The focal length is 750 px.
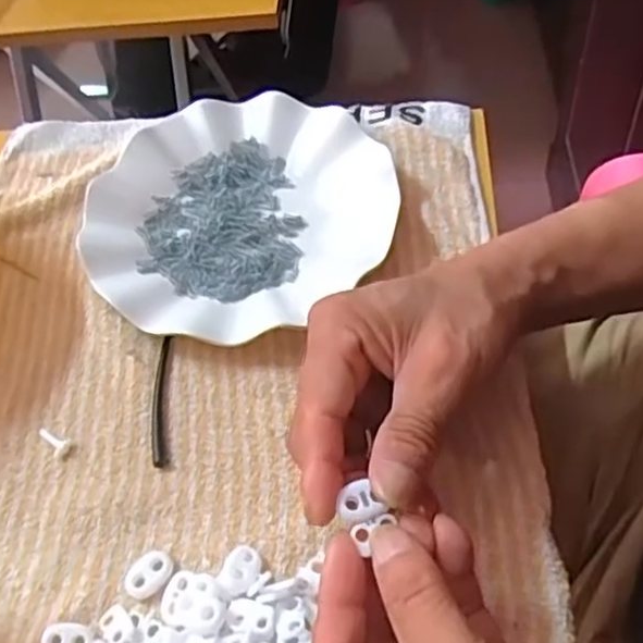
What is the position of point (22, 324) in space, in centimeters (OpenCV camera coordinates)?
(-17.5, 0.2, 42.4)

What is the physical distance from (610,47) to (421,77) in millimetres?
594

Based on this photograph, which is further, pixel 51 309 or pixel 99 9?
pixel 99 9

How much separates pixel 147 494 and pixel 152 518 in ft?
0.039

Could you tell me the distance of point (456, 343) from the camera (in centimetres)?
29.7

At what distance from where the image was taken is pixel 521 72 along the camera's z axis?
1.334 meters

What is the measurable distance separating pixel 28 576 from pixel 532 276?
0.267 m

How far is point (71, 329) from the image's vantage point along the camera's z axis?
1.379ft

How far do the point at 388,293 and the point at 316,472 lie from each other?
78mm

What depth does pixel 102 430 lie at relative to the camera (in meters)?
0.382

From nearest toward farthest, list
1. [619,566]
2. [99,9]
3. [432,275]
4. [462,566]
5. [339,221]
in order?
[462,566] → [432,275] → [619,566] → [339,221] → [99,9]

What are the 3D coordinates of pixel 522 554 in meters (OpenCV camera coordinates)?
(0.083, 0.097, 0.327)

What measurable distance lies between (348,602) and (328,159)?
0.895 feet

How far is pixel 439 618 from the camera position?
0.807 feet

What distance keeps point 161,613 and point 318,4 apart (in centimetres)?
127.9

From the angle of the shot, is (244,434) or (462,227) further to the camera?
(462,227)

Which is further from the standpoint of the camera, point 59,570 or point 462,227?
point 462,227

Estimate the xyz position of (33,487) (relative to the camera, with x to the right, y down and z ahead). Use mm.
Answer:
(-144, 83, 367)

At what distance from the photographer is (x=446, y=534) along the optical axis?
28.7 centimetres

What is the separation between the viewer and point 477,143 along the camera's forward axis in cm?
47.8

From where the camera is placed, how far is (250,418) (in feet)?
1.239

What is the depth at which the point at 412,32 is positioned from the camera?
1.324 metres

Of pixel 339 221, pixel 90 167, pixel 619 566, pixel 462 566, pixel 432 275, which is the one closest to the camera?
pixel 462 566
